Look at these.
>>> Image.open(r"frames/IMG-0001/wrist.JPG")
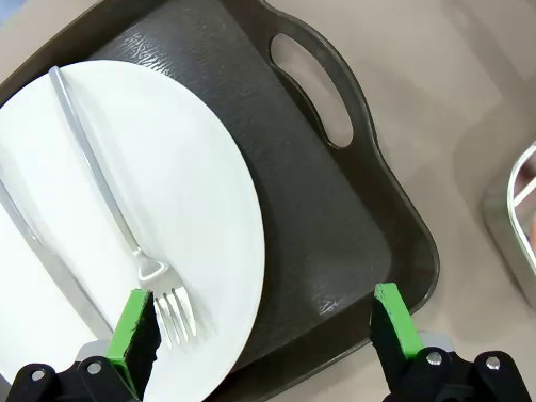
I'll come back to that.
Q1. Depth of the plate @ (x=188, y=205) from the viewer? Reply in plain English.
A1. I'd say 22.8 centimeters.

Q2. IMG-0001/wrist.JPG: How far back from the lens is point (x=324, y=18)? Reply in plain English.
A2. Point (x=324, y=18) sits about 24.9 centimeters away.

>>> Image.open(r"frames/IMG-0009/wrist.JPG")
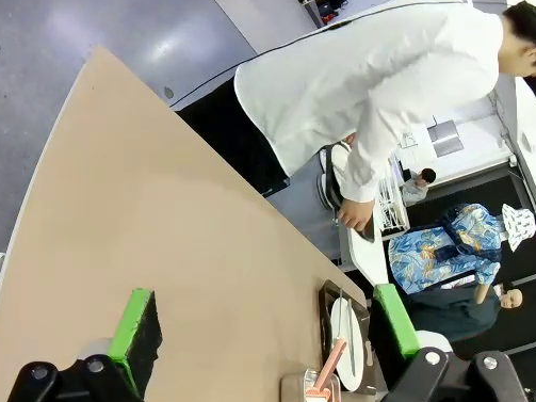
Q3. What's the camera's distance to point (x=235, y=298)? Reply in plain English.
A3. The depth is 61.3 centimeters.

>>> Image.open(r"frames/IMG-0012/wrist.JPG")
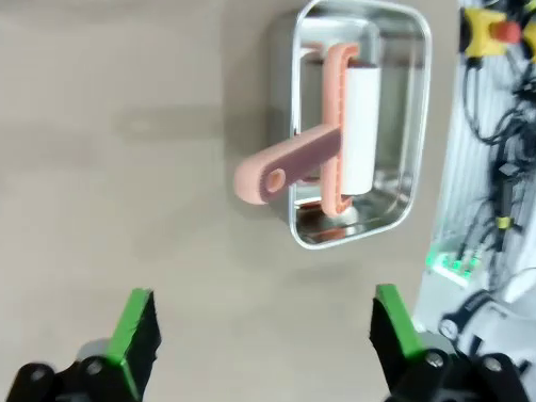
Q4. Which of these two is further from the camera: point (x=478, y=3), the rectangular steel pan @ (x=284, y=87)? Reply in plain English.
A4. Point (x=478, y=3).

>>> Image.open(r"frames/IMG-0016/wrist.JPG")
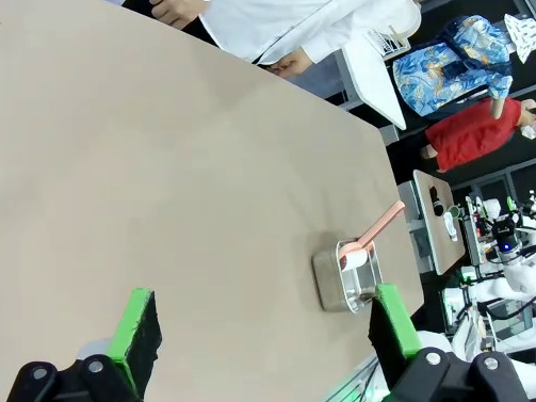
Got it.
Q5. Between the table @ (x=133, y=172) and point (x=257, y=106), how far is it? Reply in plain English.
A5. That's roughly 30.8 centimeters.

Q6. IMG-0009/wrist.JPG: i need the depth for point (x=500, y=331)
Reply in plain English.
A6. I'd say 362.4 centimeters.

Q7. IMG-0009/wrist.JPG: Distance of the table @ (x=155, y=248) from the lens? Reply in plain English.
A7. It's about 48.5 centimeters away.

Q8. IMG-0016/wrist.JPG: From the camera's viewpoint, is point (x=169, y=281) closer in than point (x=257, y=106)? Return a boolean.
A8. True

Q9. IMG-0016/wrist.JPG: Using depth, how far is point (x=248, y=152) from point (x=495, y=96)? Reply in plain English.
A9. My estimate is 168.9 centimeters.

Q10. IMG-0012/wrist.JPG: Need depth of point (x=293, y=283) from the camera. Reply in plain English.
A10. Its depth is about 37.4 centimeters.

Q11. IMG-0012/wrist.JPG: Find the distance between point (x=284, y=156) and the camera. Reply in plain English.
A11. Looks like 20.3 centimeters.

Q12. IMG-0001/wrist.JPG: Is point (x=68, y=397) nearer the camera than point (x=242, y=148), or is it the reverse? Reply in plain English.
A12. Closer: point (x=68, y=397)

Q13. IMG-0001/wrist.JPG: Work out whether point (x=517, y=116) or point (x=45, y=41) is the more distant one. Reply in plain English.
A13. I think point (x=45, y=41).

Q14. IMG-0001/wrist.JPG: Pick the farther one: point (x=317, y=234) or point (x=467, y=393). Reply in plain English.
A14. Point (x=317, y=234) is the more distant one.

